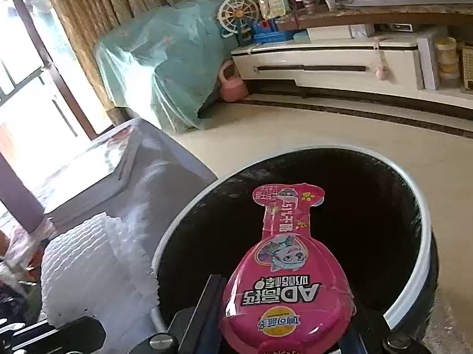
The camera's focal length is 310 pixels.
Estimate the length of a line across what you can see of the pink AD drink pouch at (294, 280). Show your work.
Physical size ≈ 3.9 cm
Edge pixels: (229, 280), (346, 280)
Size in the image = 346 - 229 = 117 px
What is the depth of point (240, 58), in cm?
156.1
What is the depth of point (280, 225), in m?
0.133
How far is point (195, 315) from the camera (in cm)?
8.9
